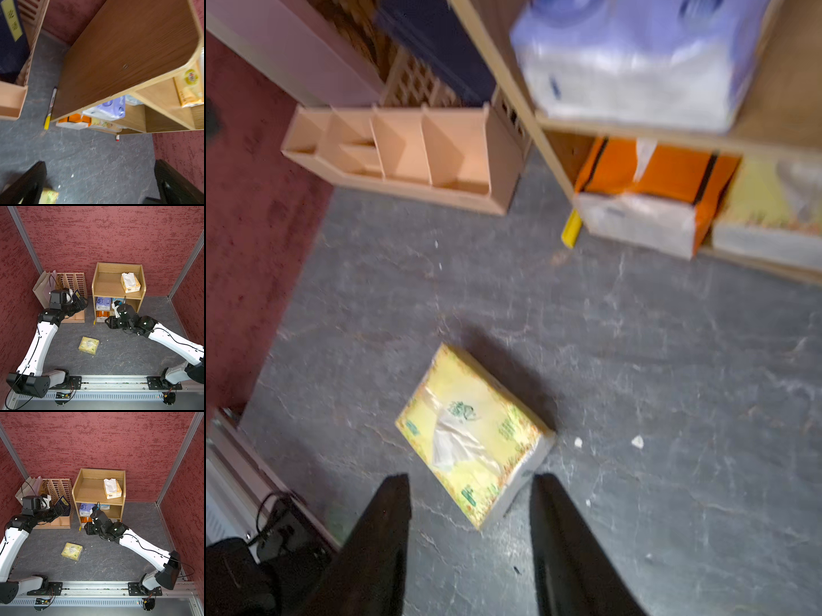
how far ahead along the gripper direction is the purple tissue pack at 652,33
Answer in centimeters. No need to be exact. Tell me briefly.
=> 12 centimeters ahead.
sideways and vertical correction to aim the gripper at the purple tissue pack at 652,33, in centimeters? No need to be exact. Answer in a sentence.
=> Move 7 centimeters to the right and 10 centimeters up to align with the purple tissue pack at 652,33.
